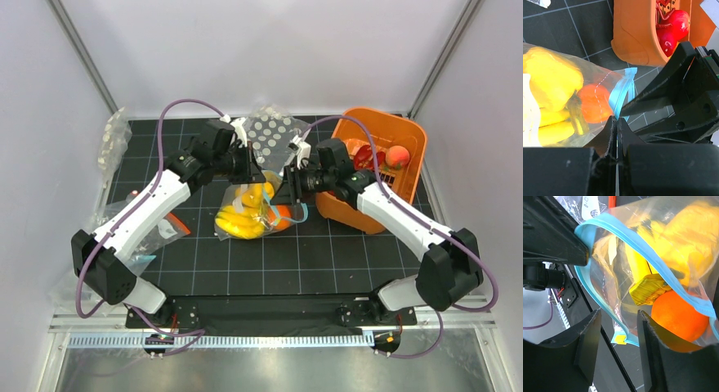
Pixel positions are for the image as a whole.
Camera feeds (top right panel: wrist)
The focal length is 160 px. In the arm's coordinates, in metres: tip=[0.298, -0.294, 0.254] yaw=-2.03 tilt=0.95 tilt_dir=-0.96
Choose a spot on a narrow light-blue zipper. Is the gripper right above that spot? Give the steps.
Narrow light-blue zipper: pixel (622, 92)
Going straight down, the gripper lands at: (569, 103)
Offset right in the image ≈ 0.003 m
Offset up in the image ≈ 0.024 m
Image right, in the arm's axes = (cos(yaw), sin(yaw)) = (cos(-2.03), sin(-2.03)) = (-0.443, -0.896)
Image up, in the arm's axes = (-sin(yaw), cos(yaw)) = (0.896, -0.443)
Move = offset right · image right + offset up · image up = 0.003 · (-0.443, -0.896) + 0.024 · (0.896, -0.443) = (0.020, -0.013) m
New position = tip + move = (0.298, -0.294) + (0.020, -0.013) = (0.318, -0.307) m
Distance to move = √(0.020² + (-0.013)²) = 0.024 m
Lined up (within 0.02 m)? 0.024 ≥ 0.02, so no
